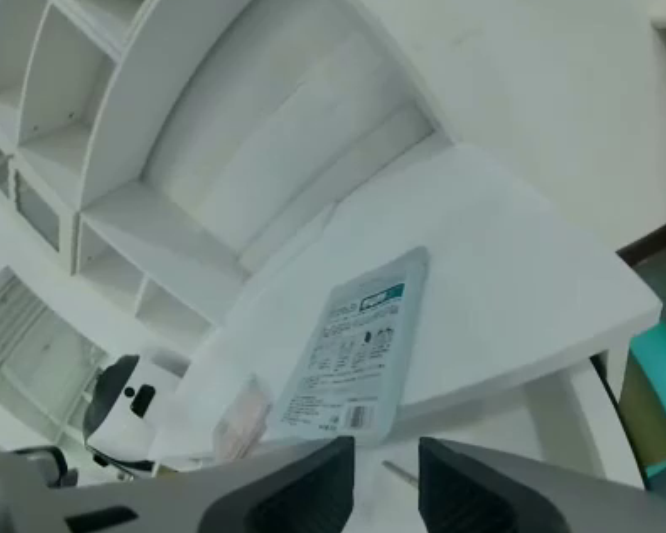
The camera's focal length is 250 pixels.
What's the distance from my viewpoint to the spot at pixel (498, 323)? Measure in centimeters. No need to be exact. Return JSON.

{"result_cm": 10}

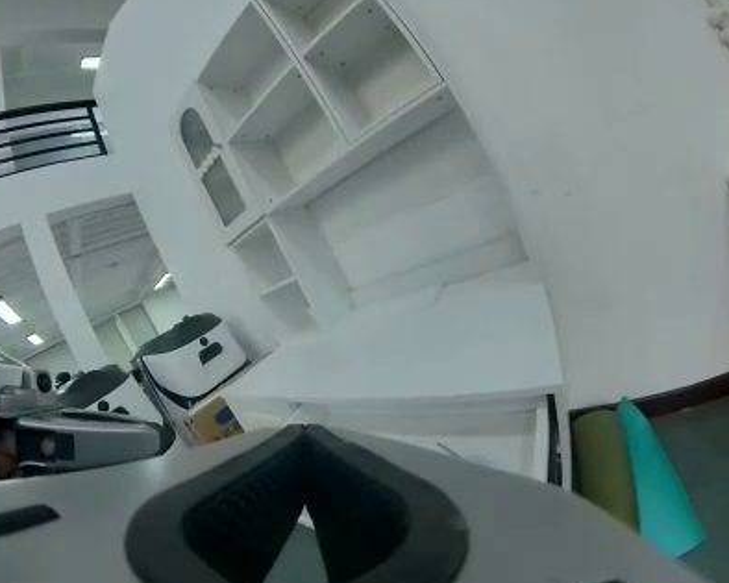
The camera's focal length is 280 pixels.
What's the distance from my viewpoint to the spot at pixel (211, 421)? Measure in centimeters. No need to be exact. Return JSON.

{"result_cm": 107}

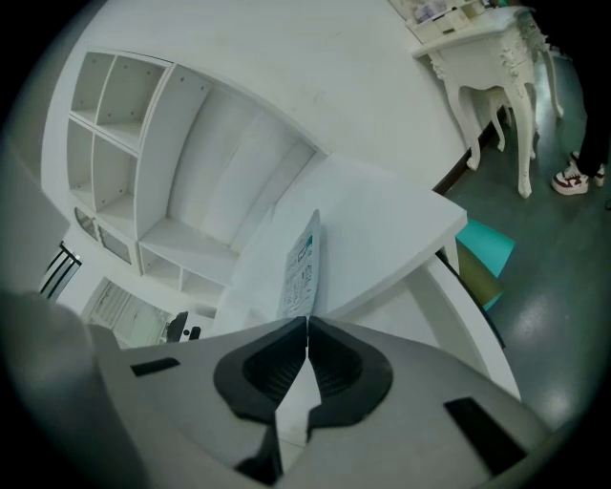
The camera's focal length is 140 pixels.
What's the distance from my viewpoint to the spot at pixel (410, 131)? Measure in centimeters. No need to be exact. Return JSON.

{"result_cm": 46}

